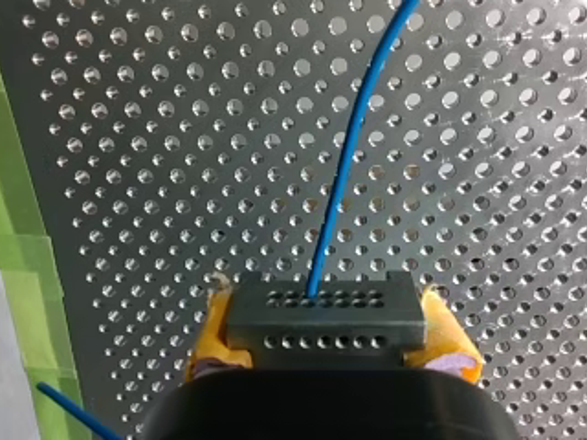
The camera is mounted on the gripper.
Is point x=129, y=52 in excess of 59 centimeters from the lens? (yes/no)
No.

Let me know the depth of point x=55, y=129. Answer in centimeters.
33.8 centimeters.

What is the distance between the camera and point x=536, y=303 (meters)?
0.339 meters.

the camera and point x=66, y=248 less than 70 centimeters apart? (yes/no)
Yes.

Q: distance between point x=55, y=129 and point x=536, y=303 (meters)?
0.312 meters.

